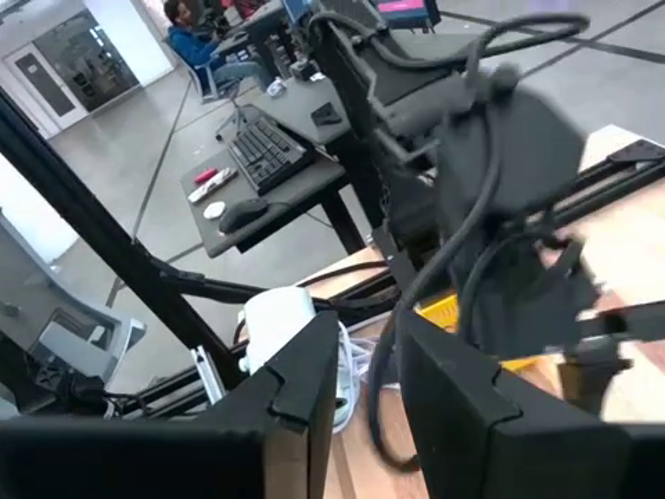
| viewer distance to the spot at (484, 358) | 78 millimetres. |
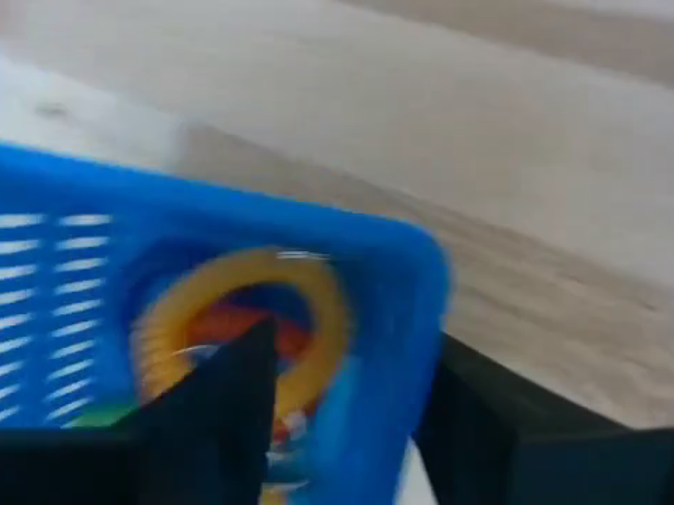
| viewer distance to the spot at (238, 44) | 131 millimetres. |
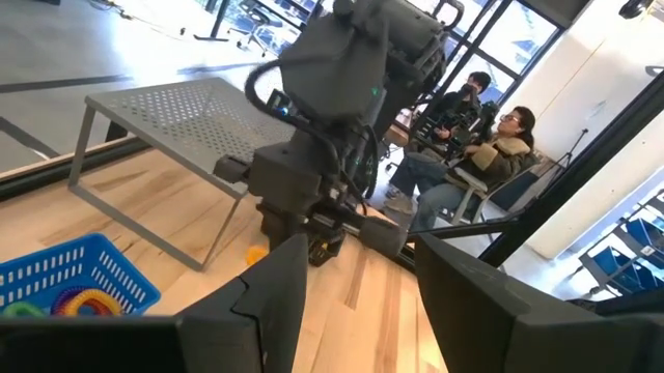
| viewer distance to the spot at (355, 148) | 284 millimetres. |
